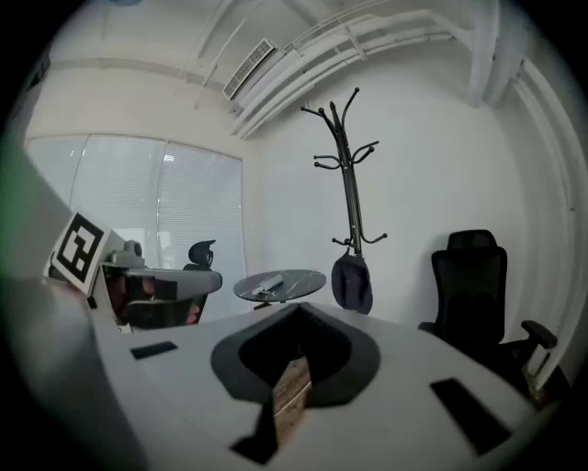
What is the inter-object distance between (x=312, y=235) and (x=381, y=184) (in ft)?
2.636

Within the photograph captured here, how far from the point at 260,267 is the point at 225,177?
1.395 meters

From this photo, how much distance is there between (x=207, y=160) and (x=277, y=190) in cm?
109.9

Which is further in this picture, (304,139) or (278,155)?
(278,155)

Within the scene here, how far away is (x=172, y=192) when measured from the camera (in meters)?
1.305

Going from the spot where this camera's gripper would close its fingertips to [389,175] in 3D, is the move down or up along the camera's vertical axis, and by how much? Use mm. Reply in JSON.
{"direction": "up", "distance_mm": 514}

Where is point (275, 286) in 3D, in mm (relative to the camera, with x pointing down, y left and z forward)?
(411, 167, 1035)

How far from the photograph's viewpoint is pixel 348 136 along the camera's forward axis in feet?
3.683

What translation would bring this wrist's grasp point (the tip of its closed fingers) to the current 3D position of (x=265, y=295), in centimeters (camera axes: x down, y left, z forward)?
(35.8, 20.2, 75.8)

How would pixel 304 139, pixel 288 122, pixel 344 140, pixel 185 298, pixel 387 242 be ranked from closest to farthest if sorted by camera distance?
1. pixel 185 298
2. pixel 344 140
3. pixel 387 242
4. pixel 304 139
5. pixel 288 122

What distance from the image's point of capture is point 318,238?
1.387 meters

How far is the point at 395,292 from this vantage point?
2.964ft

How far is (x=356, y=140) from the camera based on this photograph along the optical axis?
108.2 cm

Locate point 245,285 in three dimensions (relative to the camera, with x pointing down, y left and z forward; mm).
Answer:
(447, 438, 1116)

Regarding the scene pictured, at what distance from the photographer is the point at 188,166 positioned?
1.436m

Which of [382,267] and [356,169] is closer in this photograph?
[382,267]

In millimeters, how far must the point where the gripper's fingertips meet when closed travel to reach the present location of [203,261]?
824

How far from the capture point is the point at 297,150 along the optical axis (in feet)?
5.129

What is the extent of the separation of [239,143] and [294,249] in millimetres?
1901

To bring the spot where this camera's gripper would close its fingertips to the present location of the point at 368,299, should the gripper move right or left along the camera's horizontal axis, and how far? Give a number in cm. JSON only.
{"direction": "right", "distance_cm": 24.6}

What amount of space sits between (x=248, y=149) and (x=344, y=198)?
181.6cm

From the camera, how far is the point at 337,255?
1250mm

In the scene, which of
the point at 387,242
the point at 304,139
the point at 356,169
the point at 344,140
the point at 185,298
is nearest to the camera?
the point at 185,298

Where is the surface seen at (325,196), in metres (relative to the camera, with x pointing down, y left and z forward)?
(-0.369, -0.287, 1.326)

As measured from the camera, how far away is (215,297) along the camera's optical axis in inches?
60.39

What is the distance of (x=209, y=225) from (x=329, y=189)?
149.2cm

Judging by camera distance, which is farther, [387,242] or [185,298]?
[387,242]
